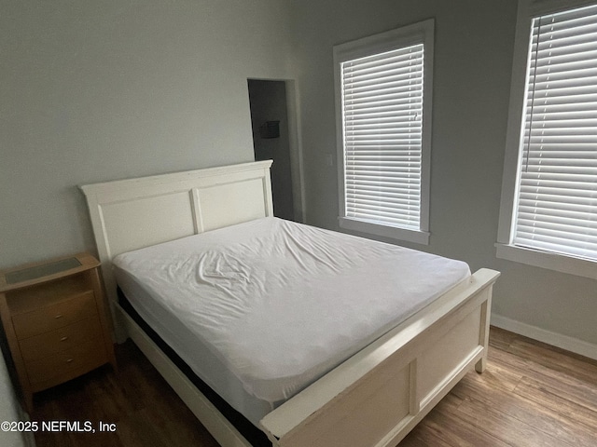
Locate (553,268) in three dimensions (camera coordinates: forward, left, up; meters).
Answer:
(2.26, -1.63, -0.29)

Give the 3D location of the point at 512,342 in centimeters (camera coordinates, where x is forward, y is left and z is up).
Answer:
(241, -145, -81)

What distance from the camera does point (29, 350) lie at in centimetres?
195

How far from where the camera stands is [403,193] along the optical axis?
304cm

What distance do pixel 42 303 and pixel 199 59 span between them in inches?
83.9

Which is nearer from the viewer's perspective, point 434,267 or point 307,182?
point 434,267

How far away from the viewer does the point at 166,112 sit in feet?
9.22

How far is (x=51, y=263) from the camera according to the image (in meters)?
2.30

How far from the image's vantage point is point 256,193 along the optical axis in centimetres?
340

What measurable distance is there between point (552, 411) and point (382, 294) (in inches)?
43.1

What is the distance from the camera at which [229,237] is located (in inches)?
111

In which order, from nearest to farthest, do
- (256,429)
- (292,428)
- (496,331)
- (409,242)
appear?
(292,428) < (256,429) < (496,331) < (409,242)

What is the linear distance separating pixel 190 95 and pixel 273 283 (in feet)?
6.17

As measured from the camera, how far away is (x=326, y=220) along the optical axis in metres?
3.79

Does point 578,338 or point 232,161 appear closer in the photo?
point 578,338

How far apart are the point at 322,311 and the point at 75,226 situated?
6.30 ft

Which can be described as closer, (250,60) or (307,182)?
(250,60)

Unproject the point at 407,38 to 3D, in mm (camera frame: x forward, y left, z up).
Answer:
(2697, -827, 1409)

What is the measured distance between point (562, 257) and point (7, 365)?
3.46 m

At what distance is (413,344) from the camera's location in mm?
1491

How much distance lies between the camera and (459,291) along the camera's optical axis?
1845 mm

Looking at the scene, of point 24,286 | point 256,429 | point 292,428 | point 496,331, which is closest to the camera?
point 292,428

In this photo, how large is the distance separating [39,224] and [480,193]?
3.02 metres
